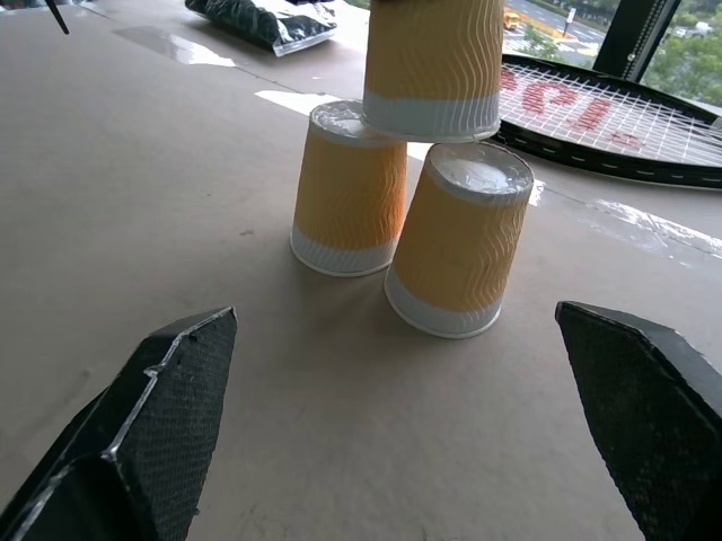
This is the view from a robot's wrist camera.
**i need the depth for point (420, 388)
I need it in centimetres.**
approximately 21.4 cm

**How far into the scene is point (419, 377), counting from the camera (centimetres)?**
approximately 21.8 cm

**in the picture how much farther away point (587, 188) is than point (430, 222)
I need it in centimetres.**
approximately 16.4 cm

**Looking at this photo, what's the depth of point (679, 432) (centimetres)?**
approximately 6.4 cm

